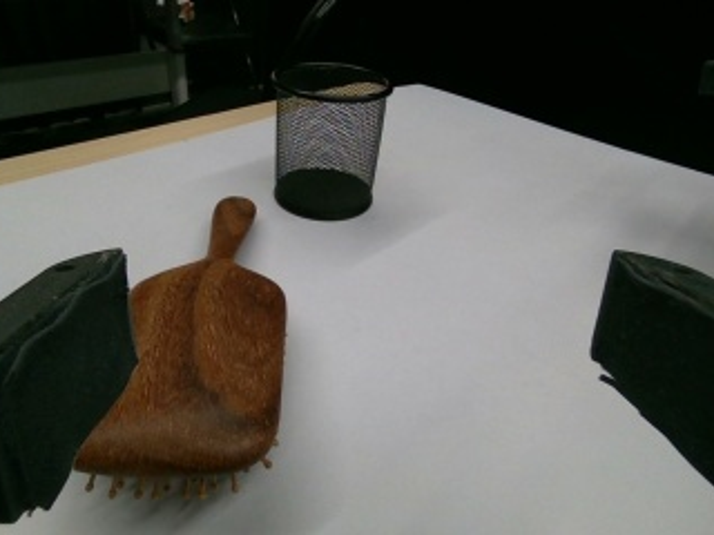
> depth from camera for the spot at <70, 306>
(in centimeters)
Its depth is about 7 cm.
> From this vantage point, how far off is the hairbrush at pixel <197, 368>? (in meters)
The depth is 0.19 m.
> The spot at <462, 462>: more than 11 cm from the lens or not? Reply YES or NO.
YES
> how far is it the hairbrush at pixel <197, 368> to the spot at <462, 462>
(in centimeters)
~13 cm
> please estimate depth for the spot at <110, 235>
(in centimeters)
Roughly 33 cm from the viewpoint.
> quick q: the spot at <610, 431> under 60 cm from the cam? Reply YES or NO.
YES
